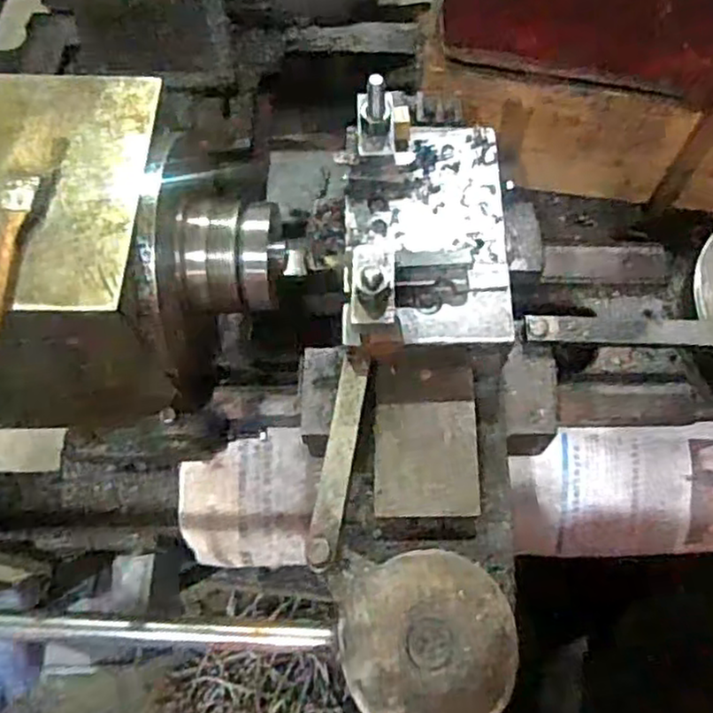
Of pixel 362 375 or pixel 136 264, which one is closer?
pixel 136 264

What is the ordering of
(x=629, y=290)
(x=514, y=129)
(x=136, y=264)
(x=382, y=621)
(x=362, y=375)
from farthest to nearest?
(x=514, y=129), (x=629, y=290), (x=362, y=375), (x=382, y=621), (x=136, y=264)

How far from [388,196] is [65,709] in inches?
43.58

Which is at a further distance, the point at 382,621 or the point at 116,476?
the point at 116,476

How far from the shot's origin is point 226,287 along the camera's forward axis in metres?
0.433

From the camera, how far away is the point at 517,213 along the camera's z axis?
21.91 inches

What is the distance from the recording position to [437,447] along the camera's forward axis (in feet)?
1.540

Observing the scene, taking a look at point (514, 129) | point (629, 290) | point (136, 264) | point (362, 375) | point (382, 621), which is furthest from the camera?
point (514, 129)

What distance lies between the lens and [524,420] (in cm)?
49.6

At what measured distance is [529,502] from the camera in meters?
0.587

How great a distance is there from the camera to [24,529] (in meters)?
0.652

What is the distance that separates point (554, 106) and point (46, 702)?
1201mm

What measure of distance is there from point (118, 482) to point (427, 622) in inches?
13.17

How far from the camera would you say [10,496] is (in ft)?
2.140

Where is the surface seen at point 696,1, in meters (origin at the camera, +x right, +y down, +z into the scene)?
(0.257, -0.269, 0.487)

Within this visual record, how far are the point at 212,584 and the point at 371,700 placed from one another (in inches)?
36.19

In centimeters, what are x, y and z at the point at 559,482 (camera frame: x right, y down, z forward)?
(17.2, 10.2, 58.5)

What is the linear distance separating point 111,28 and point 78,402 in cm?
30.5

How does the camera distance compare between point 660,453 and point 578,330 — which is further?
point 660,453

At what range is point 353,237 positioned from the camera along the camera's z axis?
1.604 feet

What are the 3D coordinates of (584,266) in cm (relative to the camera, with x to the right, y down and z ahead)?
(19.1, -7.7, 56.4)

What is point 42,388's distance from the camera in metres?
0.589

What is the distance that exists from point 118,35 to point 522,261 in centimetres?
37.6
